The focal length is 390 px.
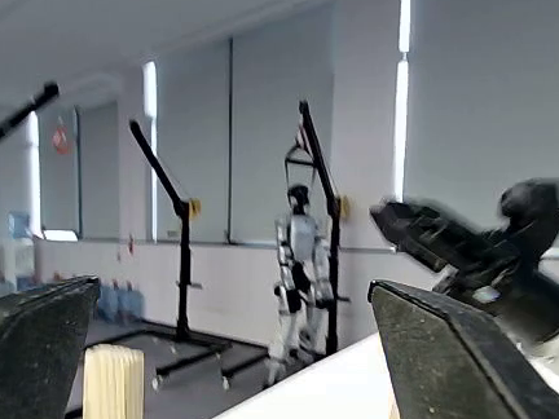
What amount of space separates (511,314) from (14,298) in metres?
0.286

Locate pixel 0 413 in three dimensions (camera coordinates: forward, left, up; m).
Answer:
(0.053, 0.043, -0.031)

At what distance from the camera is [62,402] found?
0.074 metres

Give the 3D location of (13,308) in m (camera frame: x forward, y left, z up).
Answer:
(0.063, 0.046, -0.017)

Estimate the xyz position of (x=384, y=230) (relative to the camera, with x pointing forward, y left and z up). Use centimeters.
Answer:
(27.9, -7.2, -1.6)

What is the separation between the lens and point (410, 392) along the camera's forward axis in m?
0.077

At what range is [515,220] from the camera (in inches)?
11.13

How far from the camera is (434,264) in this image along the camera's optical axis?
26.7 cm

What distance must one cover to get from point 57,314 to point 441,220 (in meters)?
0.235

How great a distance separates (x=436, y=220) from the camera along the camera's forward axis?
25.8 cm

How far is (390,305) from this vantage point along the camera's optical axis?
9.0 centimetres

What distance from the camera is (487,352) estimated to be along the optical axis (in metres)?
0.062

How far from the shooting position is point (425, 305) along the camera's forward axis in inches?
3.02

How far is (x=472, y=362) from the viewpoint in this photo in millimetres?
61
